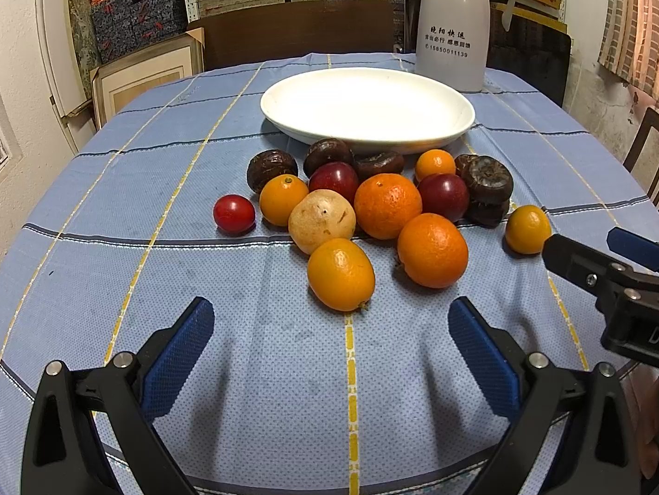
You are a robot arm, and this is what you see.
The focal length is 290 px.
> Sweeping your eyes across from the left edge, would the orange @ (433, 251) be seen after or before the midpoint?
After
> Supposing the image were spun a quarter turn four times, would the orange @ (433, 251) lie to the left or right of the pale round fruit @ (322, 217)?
Right
